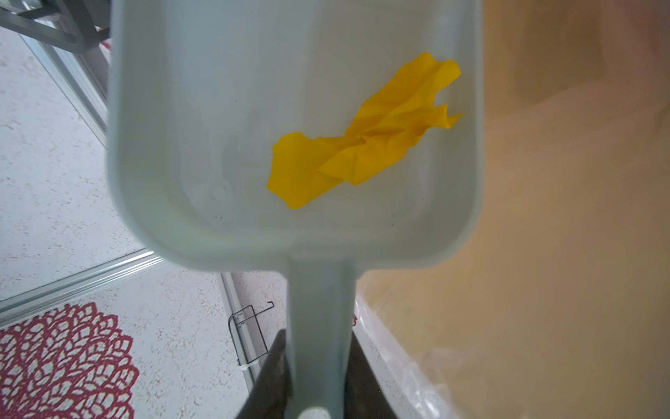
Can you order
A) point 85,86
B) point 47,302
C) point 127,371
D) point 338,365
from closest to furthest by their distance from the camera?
point 338,365, point 85,86, point 127,371, point 47,302

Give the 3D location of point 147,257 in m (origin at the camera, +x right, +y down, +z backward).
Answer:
(-0.369, 0.102, -0.521)

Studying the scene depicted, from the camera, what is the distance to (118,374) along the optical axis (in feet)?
1.40

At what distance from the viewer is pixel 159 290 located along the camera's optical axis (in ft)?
1.67

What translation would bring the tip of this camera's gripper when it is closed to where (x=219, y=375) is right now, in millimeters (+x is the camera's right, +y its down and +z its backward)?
(-176, 241, -345)

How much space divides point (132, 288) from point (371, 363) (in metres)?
0.54

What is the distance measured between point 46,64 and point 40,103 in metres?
0.06

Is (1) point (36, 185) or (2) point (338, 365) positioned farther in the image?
(1) point (36, 185)

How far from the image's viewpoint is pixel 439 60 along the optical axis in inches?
4.18

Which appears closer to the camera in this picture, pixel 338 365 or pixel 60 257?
pixel 338 365

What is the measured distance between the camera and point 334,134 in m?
0.10

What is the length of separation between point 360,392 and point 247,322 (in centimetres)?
46.2

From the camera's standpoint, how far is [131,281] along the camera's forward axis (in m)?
0.51

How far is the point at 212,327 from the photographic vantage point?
1.573 feet

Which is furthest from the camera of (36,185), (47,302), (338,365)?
(47,302)

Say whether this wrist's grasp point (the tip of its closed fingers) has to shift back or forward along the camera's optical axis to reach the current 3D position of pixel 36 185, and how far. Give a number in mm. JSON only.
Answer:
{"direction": "forward", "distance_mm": 239}

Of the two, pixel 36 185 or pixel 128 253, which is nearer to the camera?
pixel 36 185

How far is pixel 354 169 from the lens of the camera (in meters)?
0.10

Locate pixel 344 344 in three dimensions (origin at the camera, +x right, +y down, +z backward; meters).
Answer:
(0.009, 0.039, -0.073)

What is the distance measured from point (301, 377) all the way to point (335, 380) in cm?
1.1

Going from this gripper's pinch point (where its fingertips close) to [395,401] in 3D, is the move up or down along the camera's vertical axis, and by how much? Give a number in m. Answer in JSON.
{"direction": "down", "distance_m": 0.097}

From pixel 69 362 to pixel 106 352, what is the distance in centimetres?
6.0

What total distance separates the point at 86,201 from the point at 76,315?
0.25 m

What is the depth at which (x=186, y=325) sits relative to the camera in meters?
0.48

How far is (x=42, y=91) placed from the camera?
0.878ft

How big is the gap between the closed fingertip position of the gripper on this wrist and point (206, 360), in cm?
46.6

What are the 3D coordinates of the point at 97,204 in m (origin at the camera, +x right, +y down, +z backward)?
(-0.366, -0.006, -0.397)
